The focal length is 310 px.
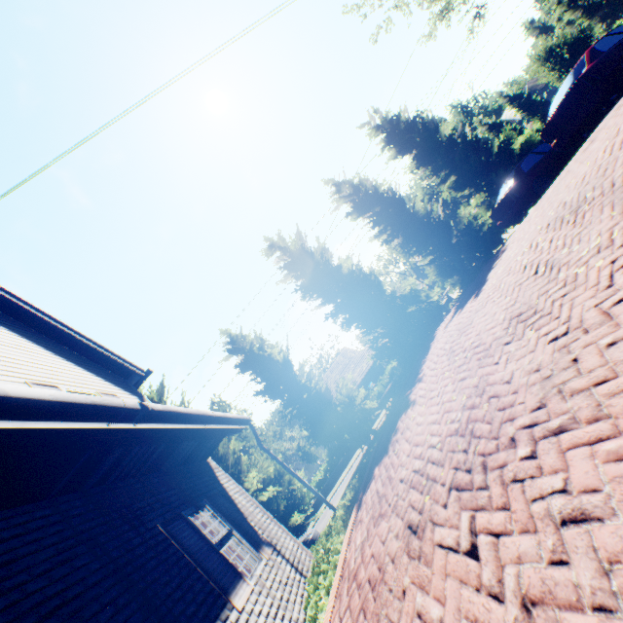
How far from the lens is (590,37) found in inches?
843

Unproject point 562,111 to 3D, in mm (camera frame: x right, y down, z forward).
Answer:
(6265, -5000, 7785)

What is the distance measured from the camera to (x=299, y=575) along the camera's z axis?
6.06 meters

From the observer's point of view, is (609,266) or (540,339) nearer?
(609,266)

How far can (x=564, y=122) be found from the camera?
7.89 meters

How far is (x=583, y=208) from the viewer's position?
170 inches

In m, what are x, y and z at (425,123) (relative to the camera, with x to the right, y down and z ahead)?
(6.85, -11.28, 18.66)

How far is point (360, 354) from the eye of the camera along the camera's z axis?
37.8 m

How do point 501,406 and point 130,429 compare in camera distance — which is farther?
point 130,429

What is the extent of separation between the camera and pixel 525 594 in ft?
5.46

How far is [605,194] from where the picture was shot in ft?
12.9

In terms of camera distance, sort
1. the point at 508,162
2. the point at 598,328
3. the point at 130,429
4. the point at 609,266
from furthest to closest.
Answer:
1. the point at 508,162
2. the point at 130,429
3. the point at 609,266
4. the point at 598,328

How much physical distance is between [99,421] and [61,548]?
4.42 feet

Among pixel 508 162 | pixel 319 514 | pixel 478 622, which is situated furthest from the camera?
pixel 508 162

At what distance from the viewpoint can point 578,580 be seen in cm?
146

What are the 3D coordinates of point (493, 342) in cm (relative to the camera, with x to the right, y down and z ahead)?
(263, 44, 451)

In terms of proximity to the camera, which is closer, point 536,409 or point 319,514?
point 536,409

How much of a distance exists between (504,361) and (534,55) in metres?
32.6

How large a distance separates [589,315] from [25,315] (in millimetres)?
10711

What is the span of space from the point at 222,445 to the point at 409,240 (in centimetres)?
1415

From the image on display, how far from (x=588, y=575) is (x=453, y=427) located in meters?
2.65

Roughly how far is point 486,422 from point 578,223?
3.05 meters

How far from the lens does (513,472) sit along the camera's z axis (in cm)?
238
